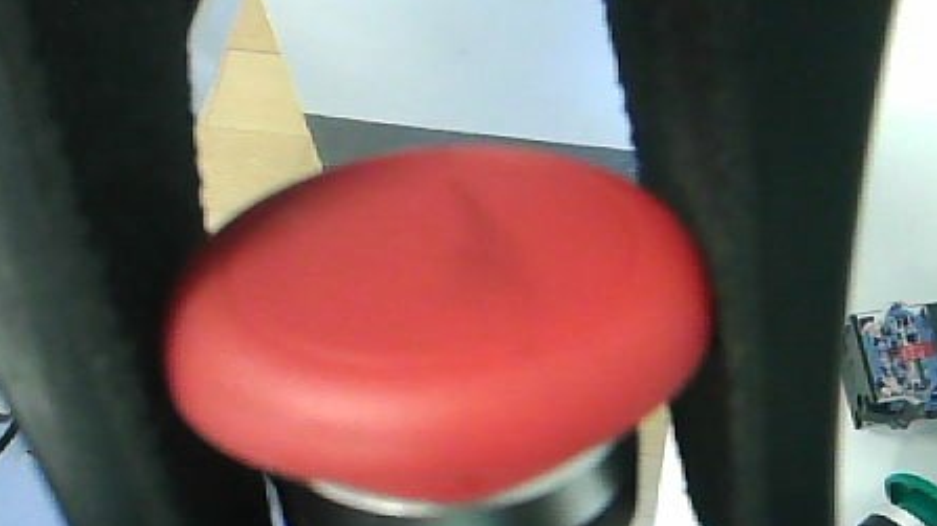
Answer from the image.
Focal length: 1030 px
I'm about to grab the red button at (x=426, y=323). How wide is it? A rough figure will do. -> About 39 millimeters
